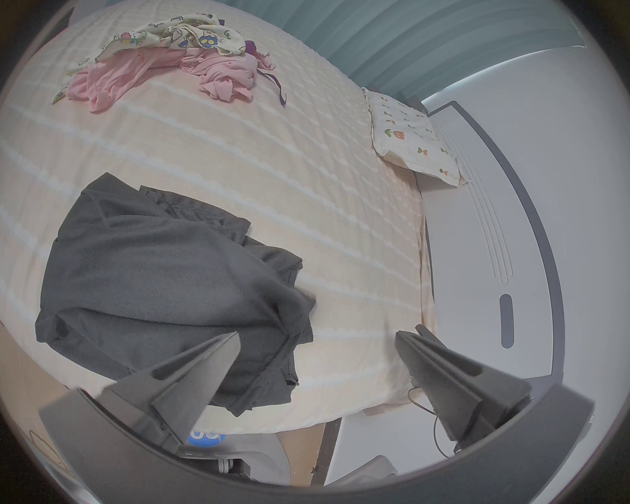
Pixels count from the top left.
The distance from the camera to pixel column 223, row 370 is 3.0 in.
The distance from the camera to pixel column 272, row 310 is 7.3 in.
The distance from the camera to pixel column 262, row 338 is 6.8 in.
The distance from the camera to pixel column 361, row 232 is 14.9 in.
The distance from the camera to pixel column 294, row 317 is 8.0 in.
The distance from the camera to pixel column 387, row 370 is 13.0 in.
